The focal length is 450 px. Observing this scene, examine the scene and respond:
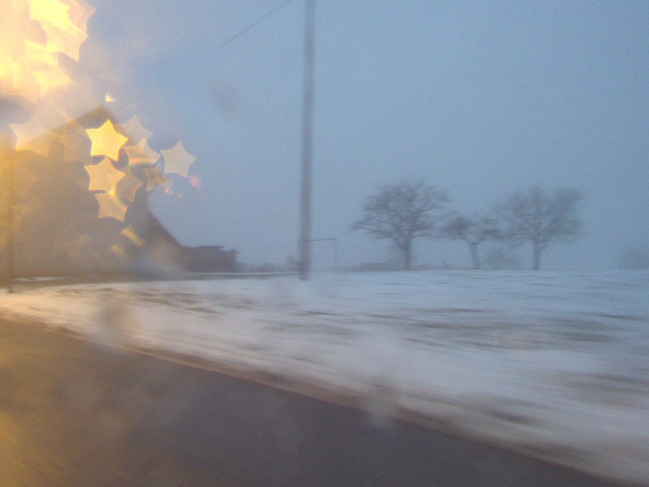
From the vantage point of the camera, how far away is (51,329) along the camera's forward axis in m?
9.34

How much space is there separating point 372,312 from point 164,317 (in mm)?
4515

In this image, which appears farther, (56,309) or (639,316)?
(56,309)

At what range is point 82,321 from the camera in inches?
388

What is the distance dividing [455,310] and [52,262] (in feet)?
85.1

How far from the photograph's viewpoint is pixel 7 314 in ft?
38.5

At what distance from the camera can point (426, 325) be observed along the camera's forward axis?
7.39 meters

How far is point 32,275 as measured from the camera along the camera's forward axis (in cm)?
2561

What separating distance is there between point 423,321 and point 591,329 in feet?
8.05

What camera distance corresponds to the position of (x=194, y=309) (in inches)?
387

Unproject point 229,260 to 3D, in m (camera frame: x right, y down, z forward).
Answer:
(-8.85, 1.54, 41.25)

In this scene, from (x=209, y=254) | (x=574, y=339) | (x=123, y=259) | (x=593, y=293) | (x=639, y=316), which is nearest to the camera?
(x=574, y=339)

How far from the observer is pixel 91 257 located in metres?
28.4

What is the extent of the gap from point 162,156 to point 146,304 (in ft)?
29.5

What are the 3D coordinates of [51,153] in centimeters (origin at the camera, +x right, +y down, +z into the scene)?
(-1663, -529, 2678)

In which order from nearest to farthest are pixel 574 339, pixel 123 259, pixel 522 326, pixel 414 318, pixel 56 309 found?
1. pixel 574 339
2. pixel 522 326
3. pixel 414 318
4. pixel 56 309
5. pixel 123 259

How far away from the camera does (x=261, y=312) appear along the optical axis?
364 inches

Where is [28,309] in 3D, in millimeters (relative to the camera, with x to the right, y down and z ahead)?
(-8148, 1768, 12052)

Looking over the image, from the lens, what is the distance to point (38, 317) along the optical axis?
10.7m

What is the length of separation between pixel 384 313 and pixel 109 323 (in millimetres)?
5757

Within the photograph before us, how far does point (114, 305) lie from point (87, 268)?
19620mm

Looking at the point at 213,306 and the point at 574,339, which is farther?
the point at 213,306
